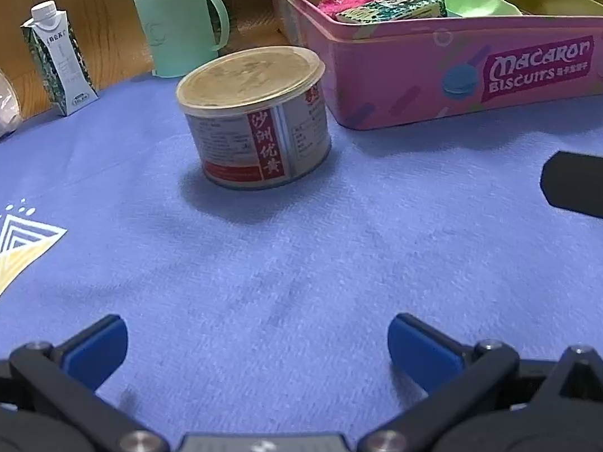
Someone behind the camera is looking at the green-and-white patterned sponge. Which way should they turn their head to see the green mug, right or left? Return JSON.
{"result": "left"}
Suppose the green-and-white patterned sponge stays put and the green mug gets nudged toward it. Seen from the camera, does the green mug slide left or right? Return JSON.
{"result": "right"}
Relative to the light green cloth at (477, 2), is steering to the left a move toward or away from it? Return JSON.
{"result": "away from"}
